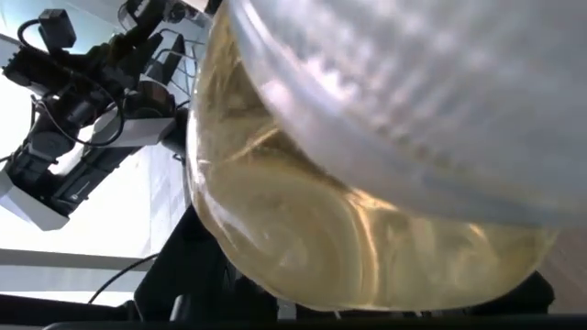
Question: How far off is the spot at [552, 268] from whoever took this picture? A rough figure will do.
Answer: about 0.3 m

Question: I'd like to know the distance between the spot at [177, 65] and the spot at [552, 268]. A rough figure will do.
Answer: about 3.4 m

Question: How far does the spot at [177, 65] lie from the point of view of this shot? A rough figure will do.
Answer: about 3.1 m

